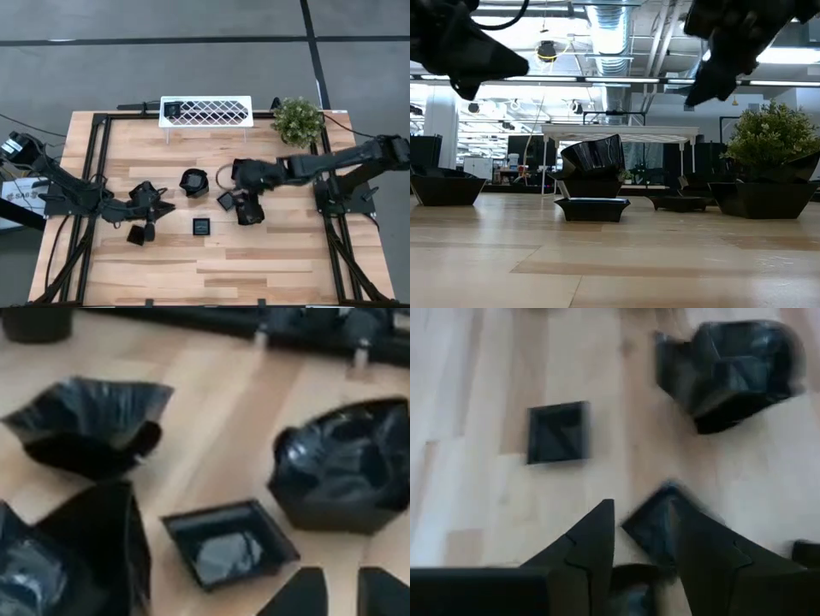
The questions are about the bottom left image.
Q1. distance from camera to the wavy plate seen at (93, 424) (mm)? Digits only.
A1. 415

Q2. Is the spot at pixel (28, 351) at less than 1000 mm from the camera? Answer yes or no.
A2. yes

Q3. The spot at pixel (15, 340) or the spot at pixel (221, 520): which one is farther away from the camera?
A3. spot at pixel (15, 340)

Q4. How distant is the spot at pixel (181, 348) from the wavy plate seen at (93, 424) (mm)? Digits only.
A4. 240

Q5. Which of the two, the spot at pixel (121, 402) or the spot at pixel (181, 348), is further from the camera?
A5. spot at pixel (181, 348)

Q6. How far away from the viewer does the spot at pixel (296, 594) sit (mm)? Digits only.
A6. 90

